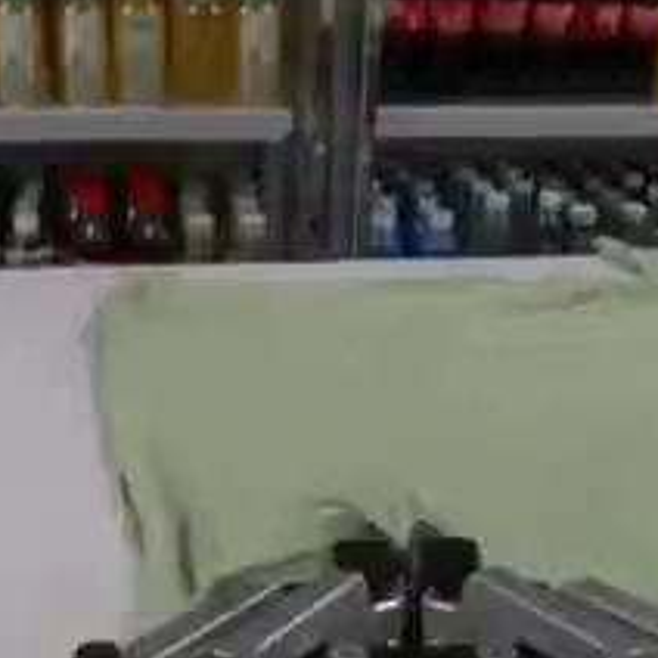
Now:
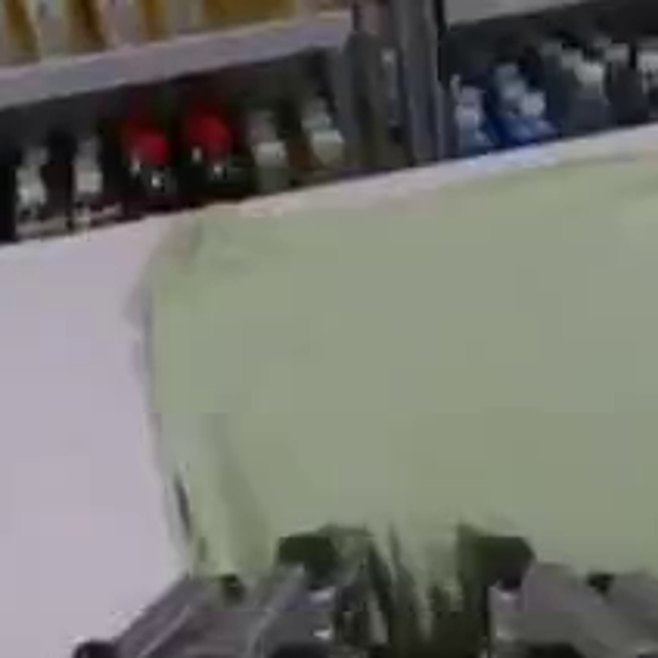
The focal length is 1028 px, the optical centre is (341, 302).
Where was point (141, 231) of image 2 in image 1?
[92, 274]
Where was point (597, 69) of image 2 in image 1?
[503, 198]
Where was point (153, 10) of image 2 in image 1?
[114, 79]
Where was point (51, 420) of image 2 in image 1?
[9, 411]
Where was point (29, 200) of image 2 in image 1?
out of view
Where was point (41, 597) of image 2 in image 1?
out of view
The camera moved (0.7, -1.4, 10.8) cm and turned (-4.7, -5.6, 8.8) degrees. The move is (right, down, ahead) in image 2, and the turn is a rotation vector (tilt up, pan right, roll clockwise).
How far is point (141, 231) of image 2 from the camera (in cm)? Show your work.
In image 1: (92, 274)
Lens distortion: small
Corrected for the turn = (92, 274) rotated by (4.7, 5.6, -8.8) degrees = (187, 221)
Parallax in x = 187 − 141 = 46 px
Pixels from centre = 187 − 341 = -154 px
Depth = (focal length × move right − pixels from centre × move ahead) ÷ parallax = (1028 × 0.7 − (-154) × 10.8) ÷ 46 = (719.6 − (-1663.2)) ÷ 46 = 2382.8 ÷ 46 = 51.8 cm
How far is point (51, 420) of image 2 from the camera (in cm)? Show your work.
In image 1: (9, 411)
Lens distortion: small
Corrected for the turn = (9, 411) rotated by (4.7, 5.6, -8.8) degrees = (132, 365)
Parallax in x = 132 − 51 = 81 px
Pixels from centre = 132 − 341 = -209 px
Depth = (focal length × move right − pixels from centre × move ahead) ÷ parallax = (1028 × 0.7 − (-209) × 10.8) ÷ 81 = (719.6 − (-2257.2)) ÷ 81 = 2976.8 ÷ 81 = 36.8 cm
